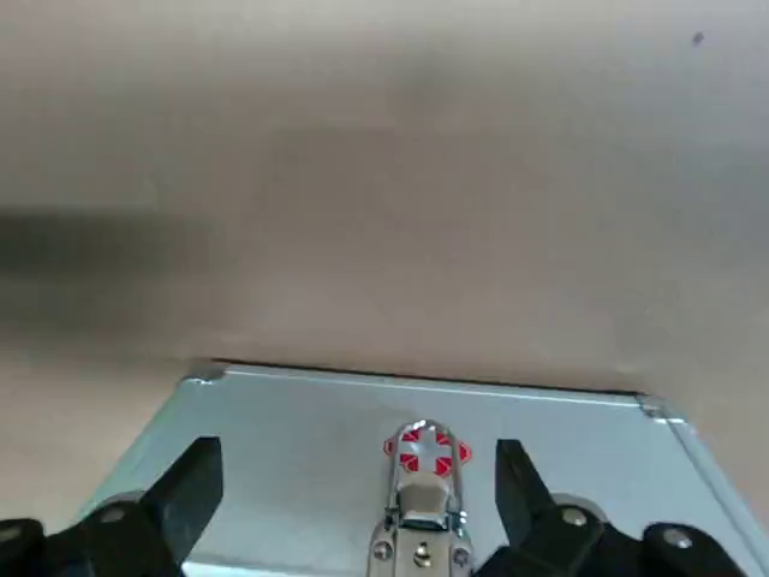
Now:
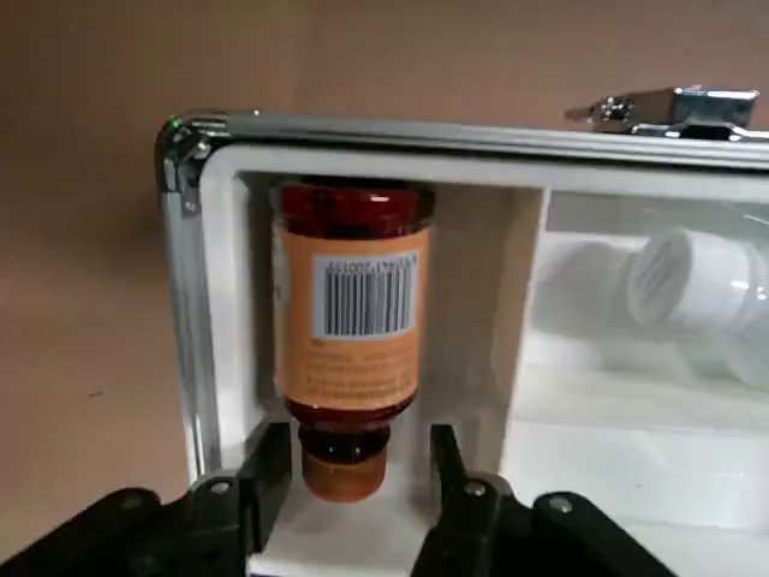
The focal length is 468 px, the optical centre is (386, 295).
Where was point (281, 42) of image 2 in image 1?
[178, 293]
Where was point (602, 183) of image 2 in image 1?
out of view
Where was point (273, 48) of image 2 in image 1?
[171, 298]
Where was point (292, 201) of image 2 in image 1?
out of view
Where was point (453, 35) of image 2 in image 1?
[328, 292]
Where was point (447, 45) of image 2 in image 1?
[324, 299]
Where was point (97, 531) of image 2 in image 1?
on the gripper
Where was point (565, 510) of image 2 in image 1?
on the gripper
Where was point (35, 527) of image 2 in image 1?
out of view
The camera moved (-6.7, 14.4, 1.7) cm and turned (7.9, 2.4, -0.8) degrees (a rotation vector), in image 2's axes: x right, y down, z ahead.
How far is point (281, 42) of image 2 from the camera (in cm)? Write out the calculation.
In image 1: (178, 293)
Lens distortion: small
Without the rotation = (178, 293) rotated by (-7.9, -2.4, 0.8) degrees = (152, 355)
Parallax in y = 355 − 42 = 313 px
Pixels from centre = 355 − 295 = 60 px
Depth = (focal length × move down − pixels from centre × move ahead) / parallax = (468 × 14.4 − 60 × 1.7) / 313 = (6739.2 − 102) / 313 = 6637.2 / 313 = 21.2 cm
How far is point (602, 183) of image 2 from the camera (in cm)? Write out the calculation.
In image 1: out of view, so can't triangulate
Depth ≈ 11.0 cm
